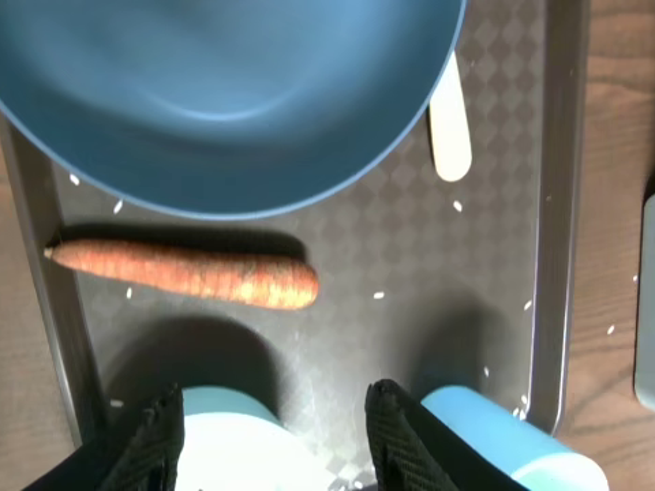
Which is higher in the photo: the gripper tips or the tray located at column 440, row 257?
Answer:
the tray located at column 440, row 257
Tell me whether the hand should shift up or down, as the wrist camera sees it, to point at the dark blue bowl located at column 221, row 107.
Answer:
up
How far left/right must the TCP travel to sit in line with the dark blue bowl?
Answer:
2.4 cm left
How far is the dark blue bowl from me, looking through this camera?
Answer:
21.6 cm
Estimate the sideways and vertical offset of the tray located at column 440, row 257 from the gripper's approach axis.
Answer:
10.0 cm right / 4.9 cm down
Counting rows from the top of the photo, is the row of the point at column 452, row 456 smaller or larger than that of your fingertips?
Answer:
larger
